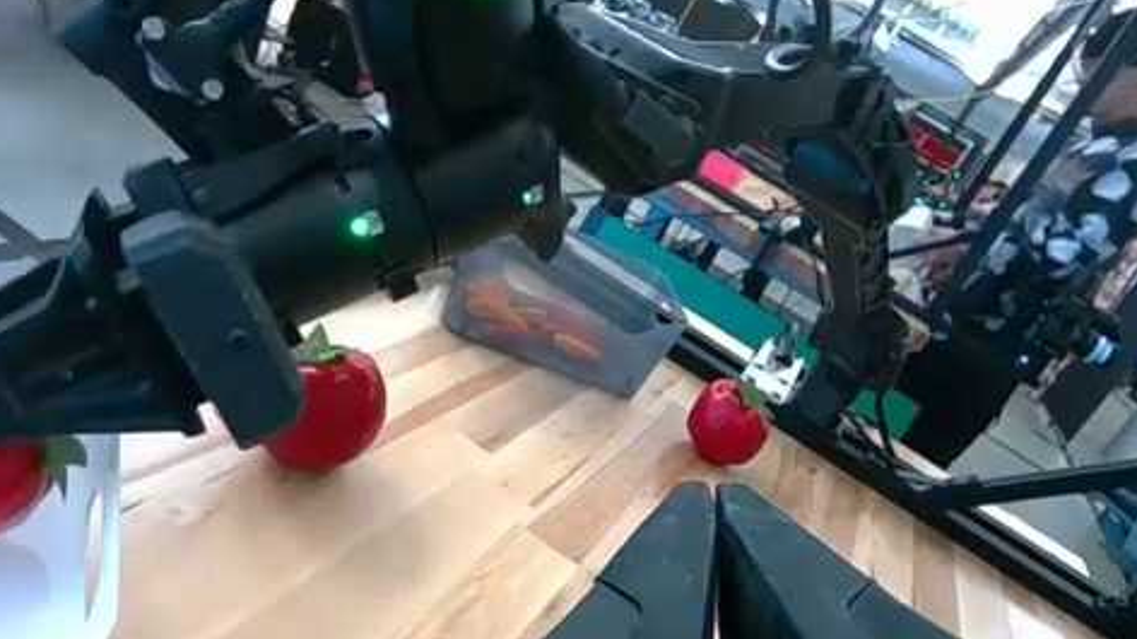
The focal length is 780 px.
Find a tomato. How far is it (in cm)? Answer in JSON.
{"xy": [726, 420], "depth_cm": 62.6}
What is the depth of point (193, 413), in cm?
21.0
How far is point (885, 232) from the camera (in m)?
0.529
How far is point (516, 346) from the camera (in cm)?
63.5
